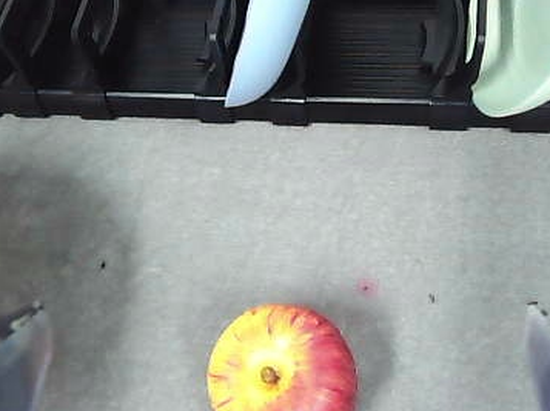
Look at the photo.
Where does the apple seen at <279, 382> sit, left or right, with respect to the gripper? Left.
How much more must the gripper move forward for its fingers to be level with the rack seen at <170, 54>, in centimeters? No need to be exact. 37 centimeters.
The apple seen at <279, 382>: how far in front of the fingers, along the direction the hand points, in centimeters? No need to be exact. 15 centimeters.
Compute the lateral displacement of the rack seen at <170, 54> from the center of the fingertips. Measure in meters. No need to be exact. Left by 0.09 meters.
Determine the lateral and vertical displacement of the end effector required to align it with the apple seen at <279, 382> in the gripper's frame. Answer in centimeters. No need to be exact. Left by 1 centimeter, down by 12 centimeters.
